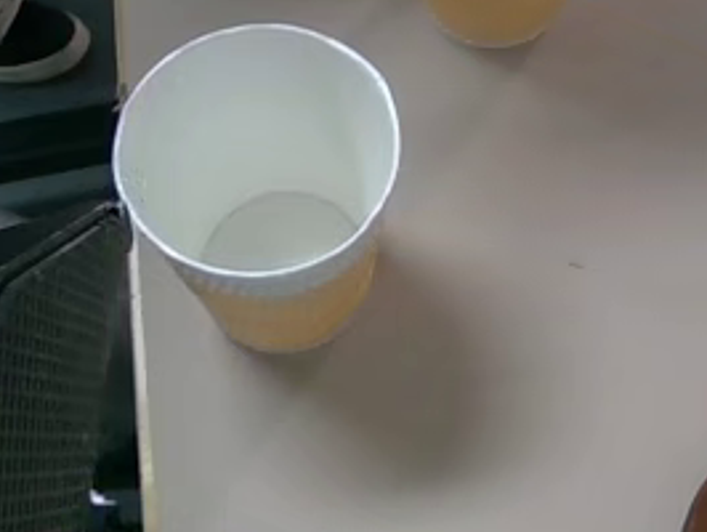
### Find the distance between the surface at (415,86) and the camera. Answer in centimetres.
About 35.5 centimetres from the camera.

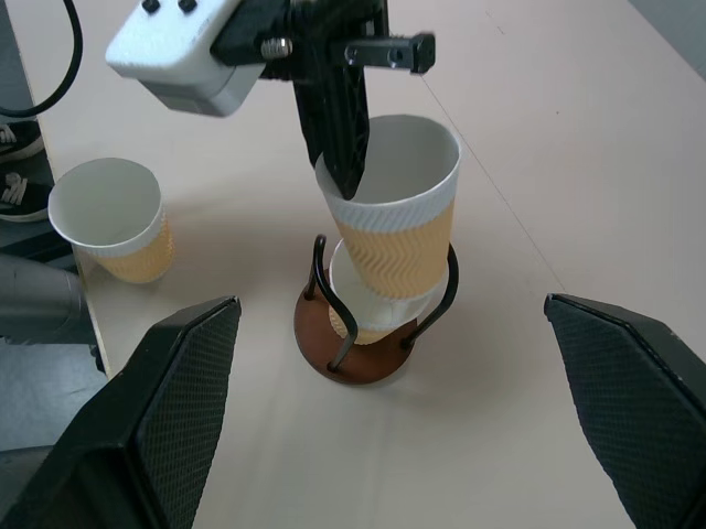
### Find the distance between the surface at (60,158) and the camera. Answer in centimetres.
About 38.4 centimetres from the camera.

